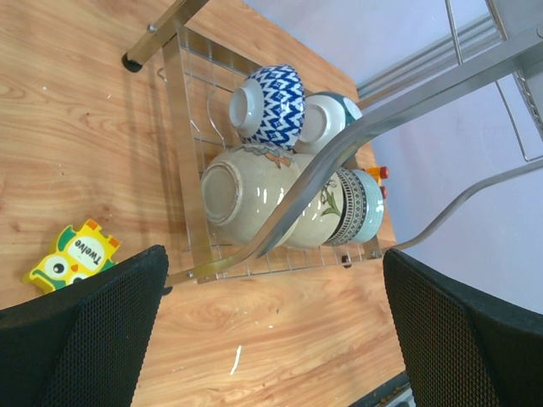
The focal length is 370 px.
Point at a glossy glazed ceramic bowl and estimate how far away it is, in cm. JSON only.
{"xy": [266, 105], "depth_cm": 41.4}
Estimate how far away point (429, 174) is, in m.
0.875
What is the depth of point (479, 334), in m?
0.078
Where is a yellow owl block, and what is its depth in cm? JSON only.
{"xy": [79, 258], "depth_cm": 30.4}
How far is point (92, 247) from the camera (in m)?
0.315
